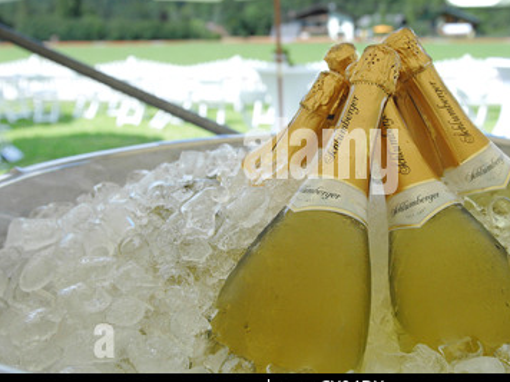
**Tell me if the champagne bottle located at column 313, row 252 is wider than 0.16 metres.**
no

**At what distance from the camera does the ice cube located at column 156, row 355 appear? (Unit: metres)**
about 0.464 metres

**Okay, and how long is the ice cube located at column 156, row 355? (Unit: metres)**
about 0.037 metres

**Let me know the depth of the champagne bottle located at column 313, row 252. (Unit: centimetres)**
about 52.2 centimetres

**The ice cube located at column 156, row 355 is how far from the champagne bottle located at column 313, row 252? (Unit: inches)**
about 4.8 inches

